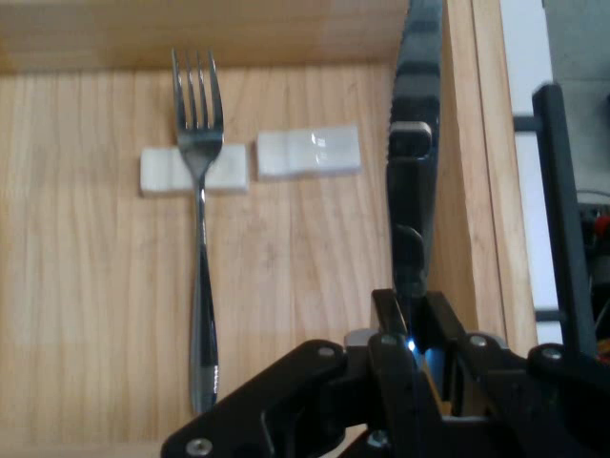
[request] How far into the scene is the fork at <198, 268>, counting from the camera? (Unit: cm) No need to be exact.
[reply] The fork at <198, 268> sits about 40 centimeters away.
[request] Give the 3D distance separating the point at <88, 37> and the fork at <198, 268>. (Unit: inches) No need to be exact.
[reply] The distance is about 7 inches.
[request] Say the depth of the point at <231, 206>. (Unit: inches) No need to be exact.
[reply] The depth is 16 inches.
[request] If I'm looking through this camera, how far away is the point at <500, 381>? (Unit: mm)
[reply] The point at <500, 381> sits about 113 millimeters away.
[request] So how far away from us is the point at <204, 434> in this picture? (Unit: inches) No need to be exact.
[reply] About 4 inches.
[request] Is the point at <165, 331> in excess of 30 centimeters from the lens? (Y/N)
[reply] Y
